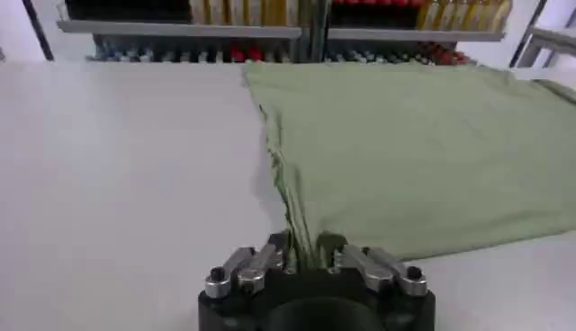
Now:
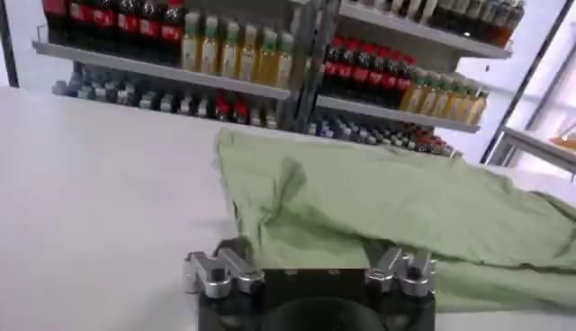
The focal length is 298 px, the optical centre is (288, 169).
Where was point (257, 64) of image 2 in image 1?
[264, 5]
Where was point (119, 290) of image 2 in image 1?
[197, 178]
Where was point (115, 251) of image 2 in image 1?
[187, 159]
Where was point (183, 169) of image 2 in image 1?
[219, 104]
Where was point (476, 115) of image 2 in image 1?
[501, 21]
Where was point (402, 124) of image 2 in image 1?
[420, 45]
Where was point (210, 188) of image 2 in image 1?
[243, 114]
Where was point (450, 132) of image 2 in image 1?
[473, 45]
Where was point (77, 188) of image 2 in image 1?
[147, 125]
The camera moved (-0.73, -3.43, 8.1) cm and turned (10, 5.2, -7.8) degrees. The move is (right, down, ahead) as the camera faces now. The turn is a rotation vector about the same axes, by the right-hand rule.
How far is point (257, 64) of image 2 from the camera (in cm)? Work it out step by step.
Same point in image 1: (264, 5)
Lens distortion: small
Without the rotation = (264, 5) rotated by (-10, -5.2, 7.8) degrees = (257, 63)
Disparity in y = 63 - 64 = -1 px, too small to triangulate
Estimated depth ≈ 116.9 cm
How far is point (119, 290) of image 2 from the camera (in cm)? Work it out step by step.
Same point in image 1: (197, 178)
Lens distortion: small
Without the rotation = (197, 178) rotated by (-10, -5.2, 7.8) degrees = (161, 217)
Disparity in y = 217 - 290 = -73 px
Pixels from centre = 217 - 169 = 48 px
Depth = (focal length * move down - pixels from centre * move ahead) / disparity = (298 * (-3.43) - 48 * 8.1) / (-73) = (-1022.14 - 388.8) / (-73) = -1410.94 / (-73) = 19.3 cm
